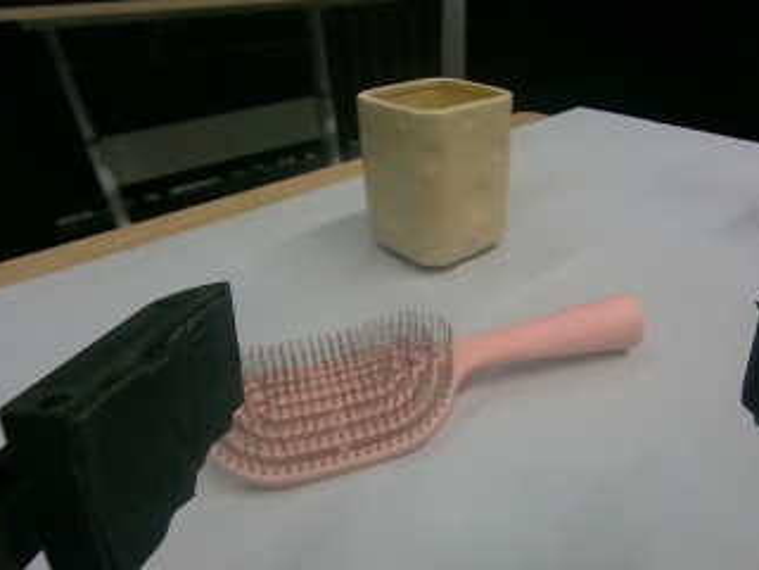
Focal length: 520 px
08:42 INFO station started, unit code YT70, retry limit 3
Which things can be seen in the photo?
A hairbrush, a squarish cup-like container, a table with a white surface and dark gripper fingers are in view.

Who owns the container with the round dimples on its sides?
I can't tell from the photo who owns the container.

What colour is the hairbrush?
The hairbrush is pink.

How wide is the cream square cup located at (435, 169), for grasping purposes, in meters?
Roughly 0.100 m.

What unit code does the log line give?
The log line gives the unit code YT70.

